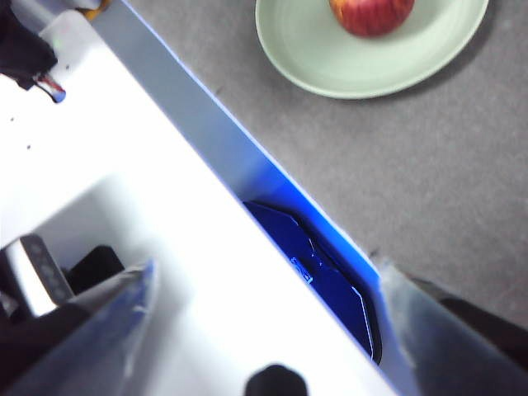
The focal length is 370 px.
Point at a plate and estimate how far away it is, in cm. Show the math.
Position in the image: (330, 58)
Edge pixels: (264, 49), (461, 49)
Size in the image = 461 - 264 = 197 px
Actual size ~ 16.8 cm
Depth = focal length * actual size / size in the image = 370 * 16.8 / 197 = 31.6 cm
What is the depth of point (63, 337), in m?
0.080
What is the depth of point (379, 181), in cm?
31.5
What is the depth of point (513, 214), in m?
0.281
